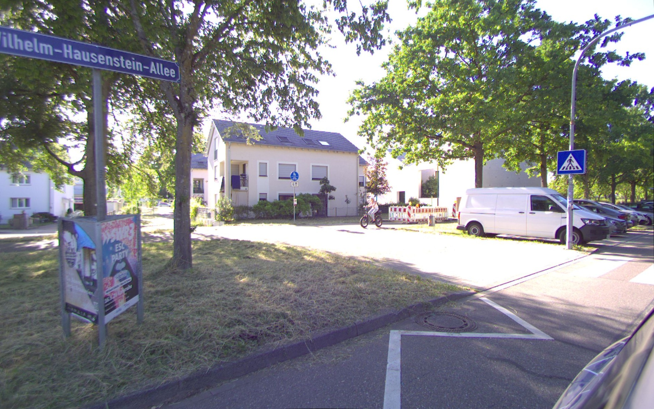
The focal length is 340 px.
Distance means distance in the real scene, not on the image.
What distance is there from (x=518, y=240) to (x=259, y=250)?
948 centimetres

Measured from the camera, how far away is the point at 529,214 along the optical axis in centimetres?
1283

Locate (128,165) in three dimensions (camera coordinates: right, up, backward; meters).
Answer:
(-10.58, 1.84, -18.40)

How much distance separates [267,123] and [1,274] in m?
5.83

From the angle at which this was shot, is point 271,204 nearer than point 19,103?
No

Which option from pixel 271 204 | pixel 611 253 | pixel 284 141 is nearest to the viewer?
pixel 611 253

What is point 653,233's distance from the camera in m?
16.3

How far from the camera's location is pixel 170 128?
57.6ft

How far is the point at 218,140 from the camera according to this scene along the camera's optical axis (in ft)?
110

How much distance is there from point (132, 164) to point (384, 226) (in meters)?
15.1

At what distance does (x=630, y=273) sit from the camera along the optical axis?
7.09 m

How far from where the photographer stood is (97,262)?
7053mm

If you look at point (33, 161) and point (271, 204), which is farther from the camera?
point (271, 204)

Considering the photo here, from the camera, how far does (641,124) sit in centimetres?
3827

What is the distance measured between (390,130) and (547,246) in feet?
33.2

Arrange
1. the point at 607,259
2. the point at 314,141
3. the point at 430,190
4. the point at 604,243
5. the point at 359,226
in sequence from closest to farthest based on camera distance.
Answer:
the point at 607,259
the point at 604,243
the point at 359,226
the point at 314,141
the point at 430,190

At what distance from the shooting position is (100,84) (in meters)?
2.99

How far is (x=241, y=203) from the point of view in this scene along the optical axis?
31.7 meters

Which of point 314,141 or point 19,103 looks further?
point 314,141

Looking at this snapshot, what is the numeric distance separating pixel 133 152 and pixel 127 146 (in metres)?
0.39

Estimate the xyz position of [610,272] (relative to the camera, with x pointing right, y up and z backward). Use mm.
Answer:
(6180, -1484, -7257)

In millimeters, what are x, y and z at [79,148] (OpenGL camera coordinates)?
(-11568, 2379, -16098)

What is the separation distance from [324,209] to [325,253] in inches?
1066
